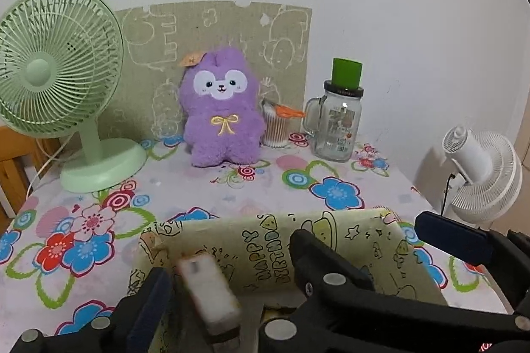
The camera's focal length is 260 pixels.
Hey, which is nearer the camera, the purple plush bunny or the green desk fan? the green desk fan
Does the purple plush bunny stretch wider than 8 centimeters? yes
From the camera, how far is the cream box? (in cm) 20.3 centimeters
